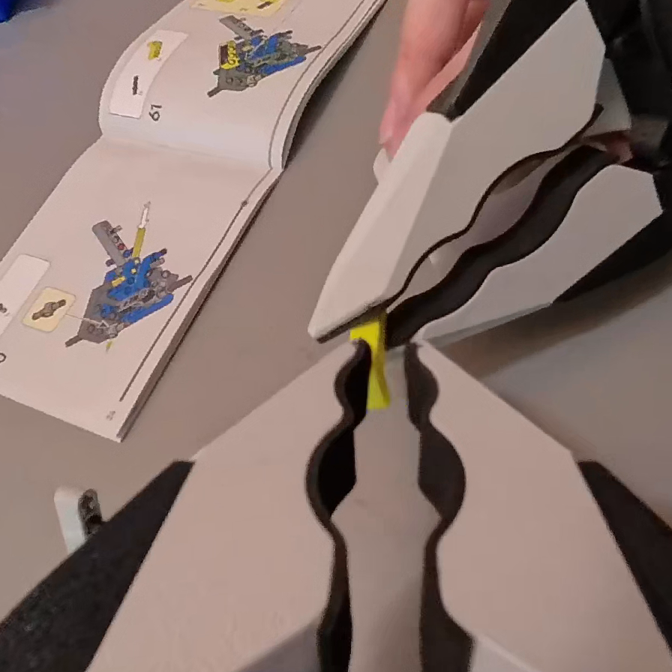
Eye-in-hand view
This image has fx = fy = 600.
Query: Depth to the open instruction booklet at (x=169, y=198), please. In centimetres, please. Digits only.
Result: 29
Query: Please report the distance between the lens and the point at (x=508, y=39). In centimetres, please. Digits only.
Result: 14
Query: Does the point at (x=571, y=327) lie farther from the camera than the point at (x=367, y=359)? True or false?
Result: true
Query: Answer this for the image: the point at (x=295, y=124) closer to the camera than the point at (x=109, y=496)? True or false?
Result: false
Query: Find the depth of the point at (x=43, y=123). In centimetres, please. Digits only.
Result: 34
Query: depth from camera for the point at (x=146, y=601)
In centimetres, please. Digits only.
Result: 7
